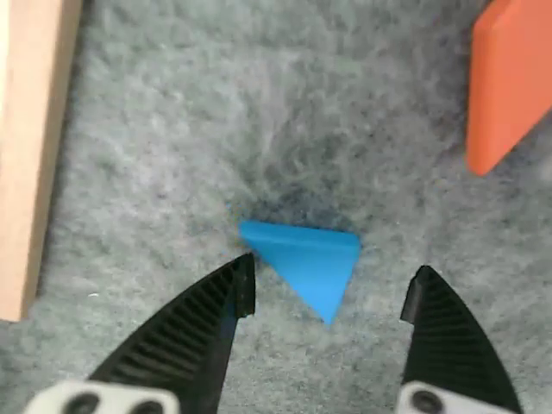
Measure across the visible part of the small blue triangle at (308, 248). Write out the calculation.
True span ~ 2.1 cm
Edges: (281, 276), (328, 229)
Span in the image = sqrt((328 - 281)**2 + (276 - 229)**2) = 66 px
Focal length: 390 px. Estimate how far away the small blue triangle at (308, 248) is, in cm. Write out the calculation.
Depth = focal length * true span / span in the image = 390 * 2.1 / 66 = 12.4 cm
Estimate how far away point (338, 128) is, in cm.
10.0
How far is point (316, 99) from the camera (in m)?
0.097
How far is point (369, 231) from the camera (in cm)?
11.8
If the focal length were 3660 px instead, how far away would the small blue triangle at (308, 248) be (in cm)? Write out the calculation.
Depth = focal length * true span / span in the image = 3660 * 2.1 / 66 = 116.5 cm
